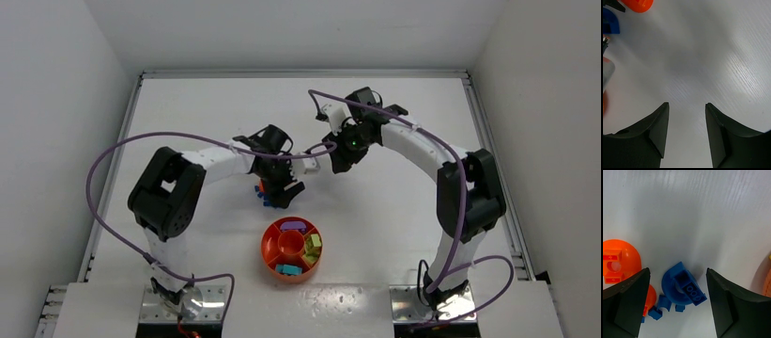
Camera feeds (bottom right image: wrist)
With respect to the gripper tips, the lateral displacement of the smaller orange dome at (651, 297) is three centimetres left.
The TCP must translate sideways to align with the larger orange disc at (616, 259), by six centimetres left.
